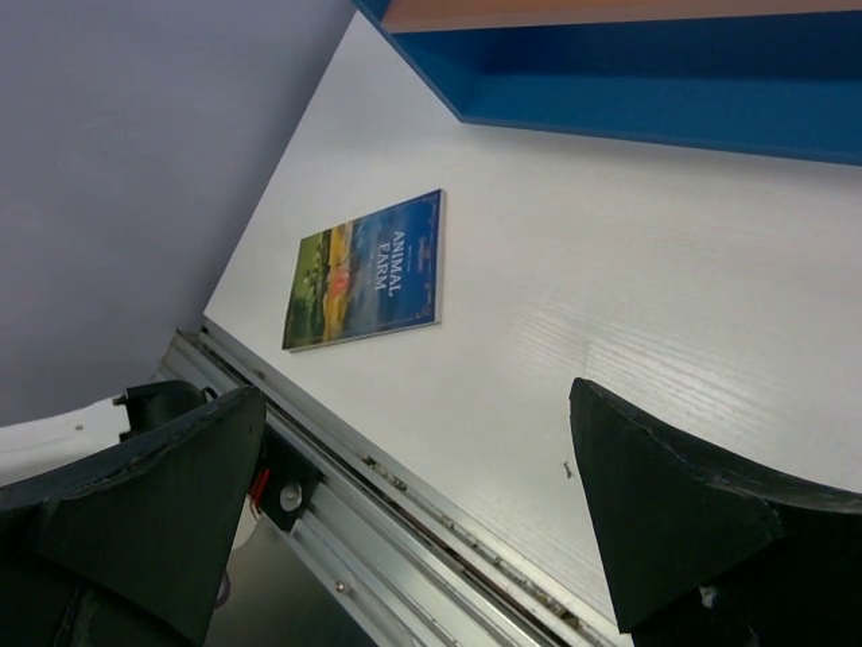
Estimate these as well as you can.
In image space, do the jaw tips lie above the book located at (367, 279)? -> no
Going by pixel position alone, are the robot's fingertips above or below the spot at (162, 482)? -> above
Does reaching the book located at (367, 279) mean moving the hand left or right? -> left
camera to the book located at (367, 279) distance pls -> about 0.549 m
